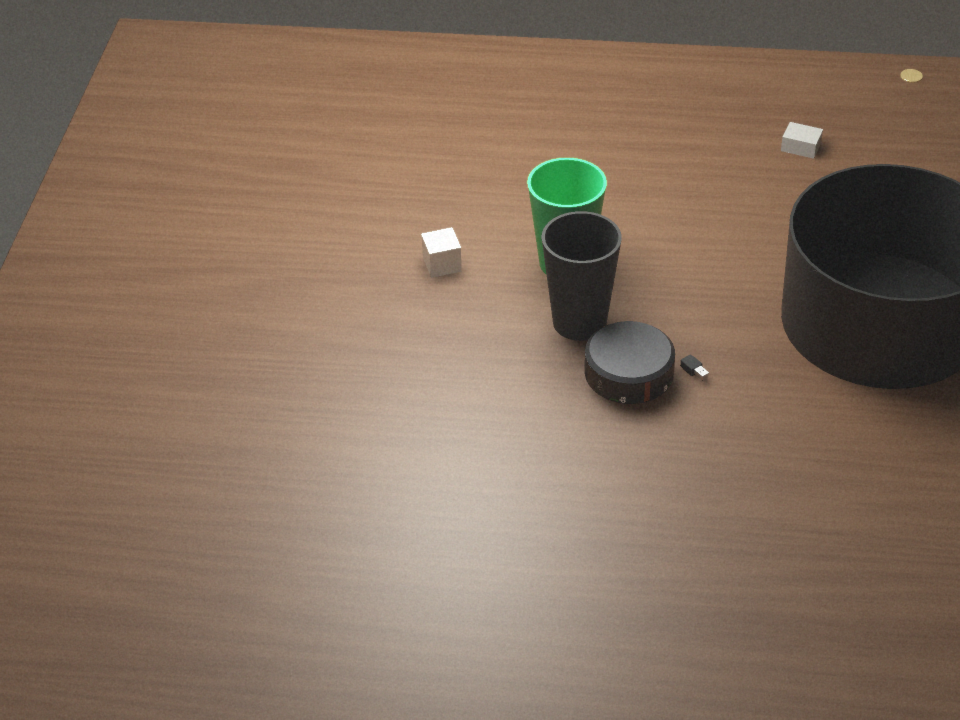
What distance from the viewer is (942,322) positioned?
1.61m

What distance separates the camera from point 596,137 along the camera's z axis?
1956mm

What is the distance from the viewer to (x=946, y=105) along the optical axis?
1.98 m

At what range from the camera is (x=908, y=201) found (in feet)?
5.72

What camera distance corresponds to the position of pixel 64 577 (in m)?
1.52

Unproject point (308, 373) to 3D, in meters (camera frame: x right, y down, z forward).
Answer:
(-0.165, 0.013, 1.697)

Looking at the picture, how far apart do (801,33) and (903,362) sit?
220.1 centimetres

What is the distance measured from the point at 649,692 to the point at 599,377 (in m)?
0.34

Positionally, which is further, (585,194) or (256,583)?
(585,194)

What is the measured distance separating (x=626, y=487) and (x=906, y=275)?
406 millimetres

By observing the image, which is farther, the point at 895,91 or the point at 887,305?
the point at 895,91

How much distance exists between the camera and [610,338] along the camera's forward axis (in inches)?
65.81

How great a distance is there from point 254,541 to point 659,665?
37.2 cm

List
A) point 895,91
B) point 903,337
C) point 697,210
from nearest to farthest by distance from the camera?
1. point 903,337
2. point 697,210
3. point 895,91

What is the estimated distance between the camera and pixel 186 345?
1730 mm

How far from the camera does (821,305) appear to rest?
163.4 cm

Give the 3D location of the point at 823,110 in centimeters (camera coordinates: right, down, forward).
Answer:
(38.7, -28.1, 198.2)
